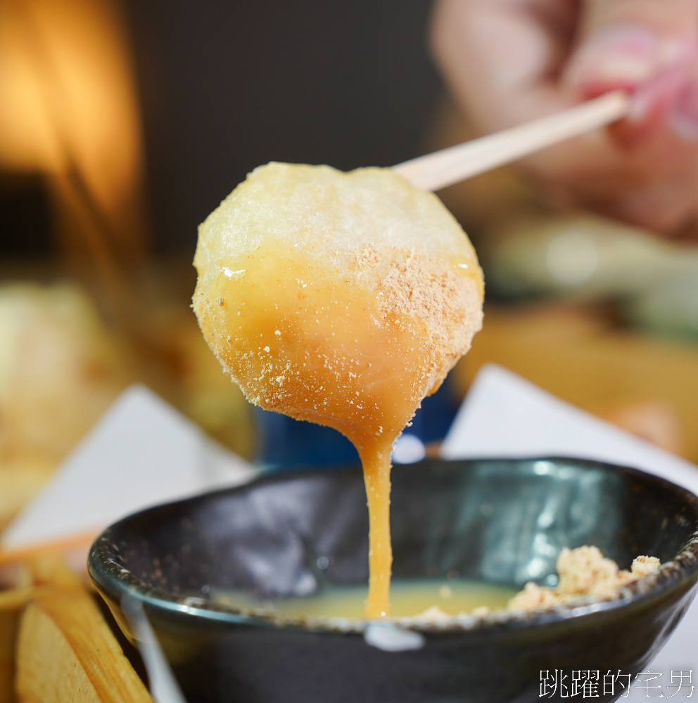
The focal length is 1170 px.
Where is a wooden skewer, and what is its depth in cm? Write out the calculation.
Position in the image: (511, 143)
Edges: (405, 177), (629, 101)
Size in the image = √((629 - 405)² + (177 - 101)²) = 237 px
Physical size ≈ 3.7 cm
Distance = focal length · physical size / size in the image = 1170 · 3.7 / 237 = 18.3 cm
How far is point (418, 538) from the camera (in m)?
0.195
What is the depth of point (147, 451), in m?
0.233
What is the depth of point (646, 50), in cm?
23.2
